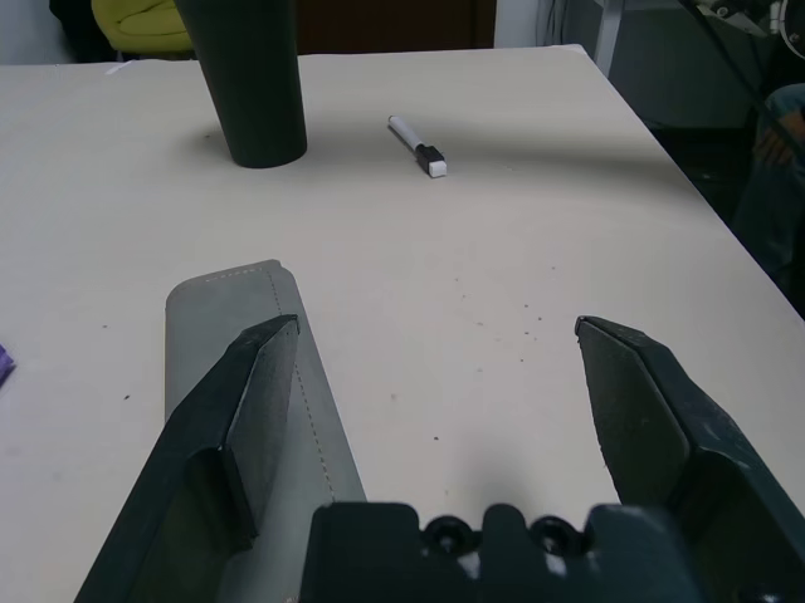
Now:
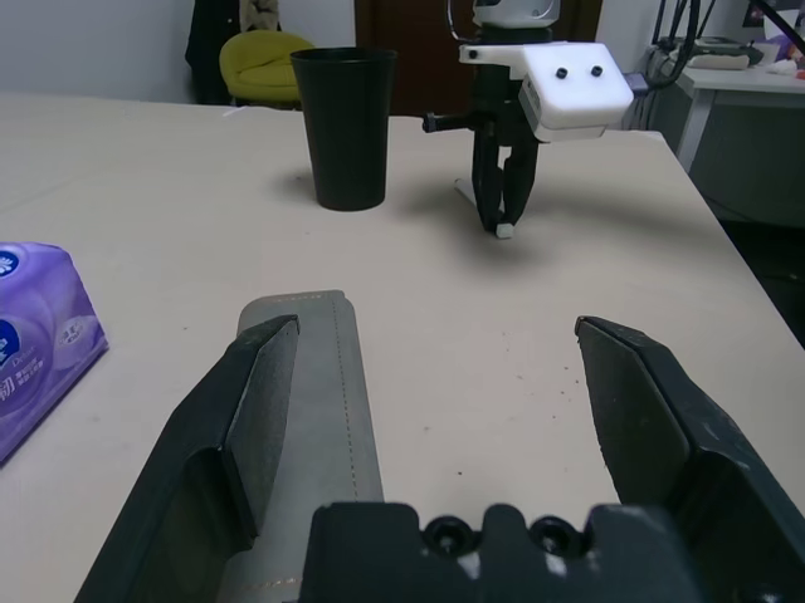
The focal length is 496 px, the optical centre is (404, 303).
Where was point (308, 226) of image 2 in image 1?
[227, 191]
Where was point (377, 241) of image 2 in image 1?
[307, 198]
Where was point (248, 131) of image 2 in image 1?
[140, 89]
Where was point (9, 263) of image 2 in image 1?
out of view
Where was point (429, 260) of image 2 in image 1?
[366, 212]
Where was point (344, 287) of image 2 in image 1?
[277, 255]
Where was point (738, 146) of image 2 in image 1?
[649, 53]
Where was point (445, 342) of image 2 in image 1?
[397, 299]
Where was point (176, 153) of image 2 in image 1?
[59, 125]
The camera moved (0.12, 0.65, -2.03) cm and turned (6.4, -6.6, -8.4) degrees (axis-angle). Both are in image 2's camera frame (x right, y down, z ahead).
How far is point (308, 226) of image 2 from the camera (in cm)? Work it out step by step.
In image 1: (227, 191)
Lens distortion: small
Without the rotation = (227, 191) rotated by (-6.4, 6.6, 8.4) degrees = (305, 231)
Parallax in y = 231 − 226 = 5 px, too small to triangulate
Depth by eye ≈ 39.5 cm
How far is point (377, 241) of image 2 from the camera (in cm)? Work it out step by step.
In image 1: (307, 198)
Lens distortion: small
Without the rotation = (307, 198) rotated by (-6.4, 6.6, 8.4) degrees = (378, 247)
Parallax in y = 247 − 241 = 6 px, too small to triangulate
Depth by eye ≈ 37.1 cm
